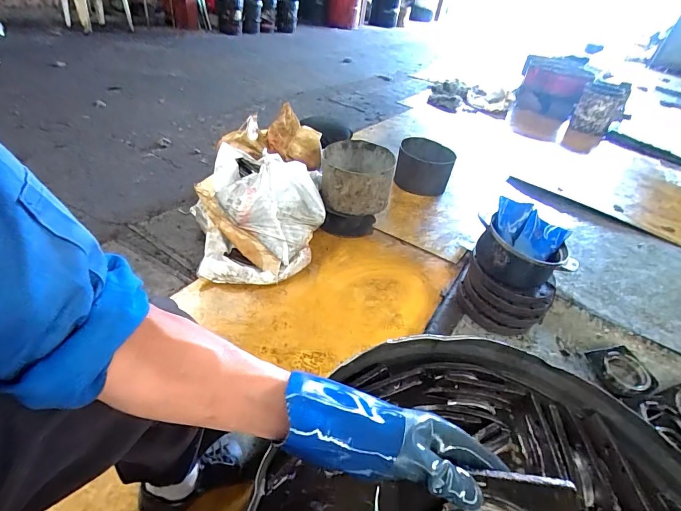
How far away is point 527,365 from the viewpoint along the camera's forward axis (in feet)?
1.998

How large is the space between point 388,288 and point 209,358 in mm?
998

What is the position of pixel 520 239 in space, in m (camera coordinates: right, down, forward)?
(0.537, -0.048, 1.116)

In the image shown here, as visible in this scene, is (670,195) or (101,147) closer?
(101,147)

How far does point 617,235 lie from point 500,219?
101.7 cm

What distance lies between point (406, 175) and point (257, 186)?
89.7cm

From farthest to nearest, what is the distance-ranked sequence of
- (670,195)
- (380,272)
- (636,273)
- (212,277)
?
(670,195) > (636,273) > (380,272) > (212,277)

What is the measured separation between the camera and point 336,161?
5.024 feet

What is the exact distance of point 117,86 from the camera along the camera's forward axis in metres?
2.070

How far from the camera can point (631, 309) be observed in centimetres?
135.5

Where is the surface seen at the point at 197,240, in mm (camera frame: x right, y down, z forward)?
(-513, -54, 1344)

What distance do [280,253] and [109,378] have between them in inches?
38.07

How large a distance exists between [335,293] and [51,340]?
990 millimetres

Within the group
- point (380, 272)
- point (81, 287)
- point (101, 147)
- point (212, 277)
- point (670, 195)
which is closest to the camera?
point (81, 287)

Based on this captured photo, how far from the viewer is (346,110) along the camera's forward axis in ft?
8.473

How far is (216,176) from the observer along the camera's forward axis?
4.082 ft

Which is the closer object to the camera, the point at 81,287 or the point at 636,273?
the point at 81,287

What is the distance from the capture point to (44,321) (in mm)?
269

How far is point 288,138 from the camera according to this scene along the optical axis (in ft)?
4.671

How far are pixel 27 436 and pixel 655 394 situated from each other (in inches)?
53.13

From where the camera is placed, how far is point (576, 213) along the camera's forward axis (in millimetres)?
1849

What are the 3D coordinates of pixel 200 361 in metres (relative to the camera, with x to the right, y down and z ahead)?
(-0.128, 0.097, 0.342)

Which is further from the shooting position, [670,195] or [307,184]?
[670,195]
